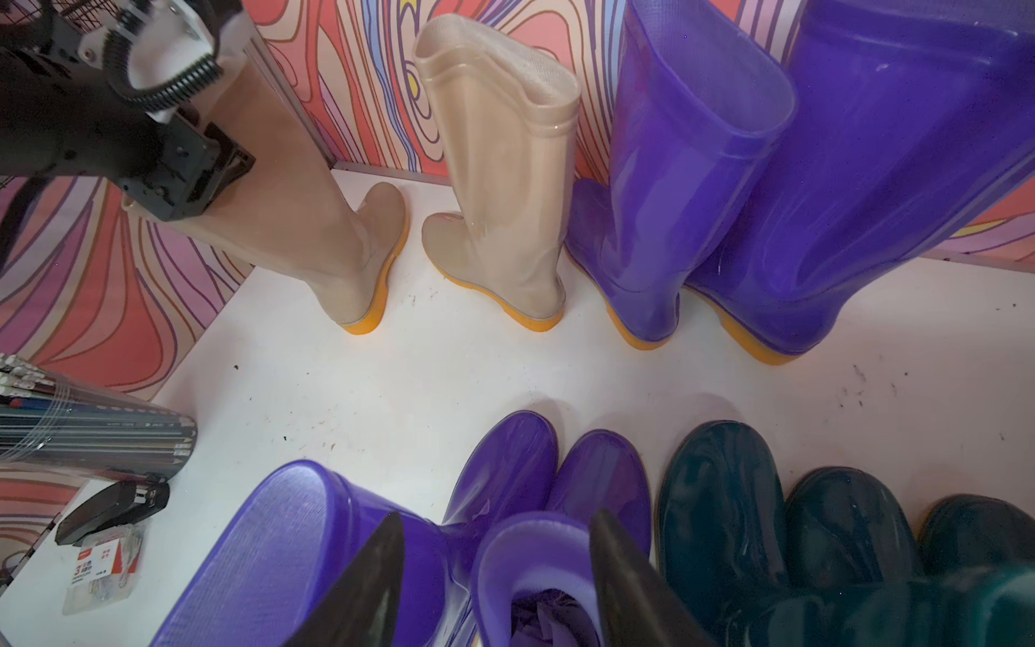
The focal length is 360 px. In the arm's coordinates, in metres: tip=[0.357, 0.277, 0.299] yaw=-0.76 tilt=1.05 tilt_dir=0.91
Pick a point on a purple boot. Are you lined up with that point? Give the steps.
Purple boot: at (706, 100)
Spot straight below the gripper: (552, 565)
Gap right in the image ≈ 0.106 m
Gap up in the image ≈ 0.185 m
Image right, in the arm's axes = (cos(yaw), sin(yaw)) = (cos(-0.76), sin(-0.76)) = (0.725, -0.689)
Image up, in the arm's axes = (-sin(yaw), cos(yaw)) = (0.689, 0.725)
Move = gap right × image right + gap up × image up = 0.106 × (0.725, -0.689) + 0.185 × (0.689, 0.725) = (0.204, 0.061) m
New position = tip + move = (0.357, 0.277) + (0.204, 0.061) = (0.561, 0.338) m
Length of the move = √(0.204² + 0.061²) = 0.213 m
Lined up (within 0.02 m)? 0.213 ≥ 0.02, so no
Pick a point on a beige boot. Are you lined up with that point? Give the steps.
Beige boot: at (501, 90)
Spot straight below the gripper: (552, 565)
Gap right in the image ≈ -0.005 m
Gap up in the image ≈ 0.255 m
Image right, in the arm's axes = (cos(yaw), sin(yaw)) = (cos(-0.76), sin(-0.76)) = (0.725, -0.689)
Image up, in the arm's axes = (-sin(yaw), cos(yaw)) = (0.689, 0.725)
Move = gap right × image right + gap up × image up = -0.005 × (0.725, -0.689) + 0.255 × (0.689, 0.725) = (0.172, 0.188) m
New position = tip + move = (0.357, 0.277) + (0.172, 0.188) = (0.529, 0.465) m
Length of the move = √(0.172² + 0.188²) = 0.255 m
Lined up (within 0.02 m)? 0.255 ≥ 0.02, so no
